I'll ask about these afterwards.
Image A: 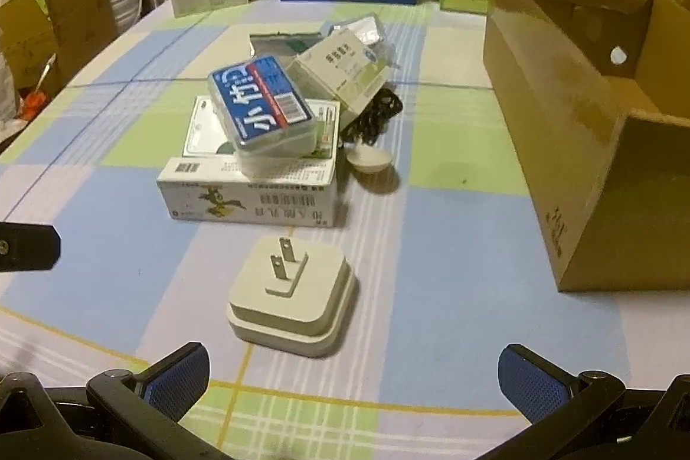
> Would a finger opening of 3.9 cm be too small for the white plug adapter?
Yes.
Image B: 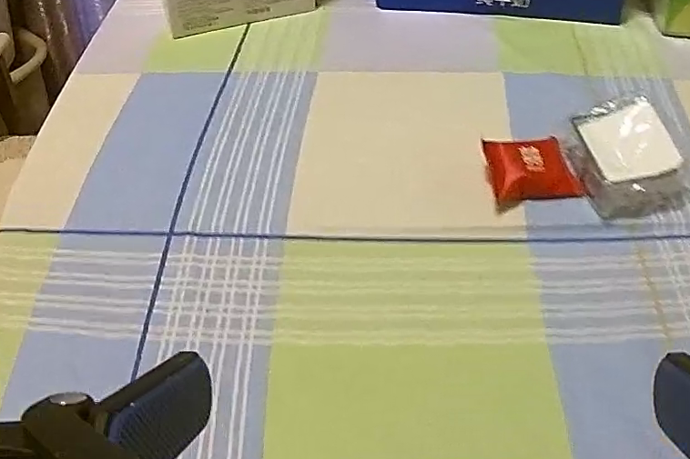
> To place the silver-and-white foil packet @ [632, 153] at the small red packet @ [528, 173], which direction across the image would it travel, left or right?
Left.
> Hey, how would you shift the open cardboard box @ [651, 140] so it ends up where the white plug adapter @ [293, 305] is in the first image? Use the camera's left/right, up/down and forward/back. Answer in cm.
Left: 17.0 cm / down: 8.0 cm / forward: 5.4 cm.
